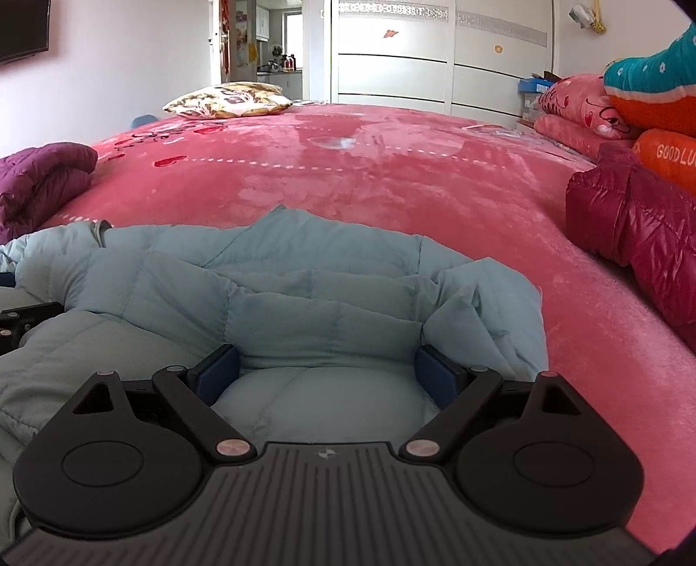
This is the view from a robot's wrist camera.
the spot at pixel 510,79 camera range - 1.602 metres.
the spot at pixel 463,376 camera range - 0.090 metres.
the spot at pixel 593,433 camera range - 0.049 metres.
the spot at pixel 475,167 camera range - 0.375 metres.
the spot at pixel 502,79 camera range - 1.620 metres.
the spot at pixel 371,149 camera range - 0.419 metres.
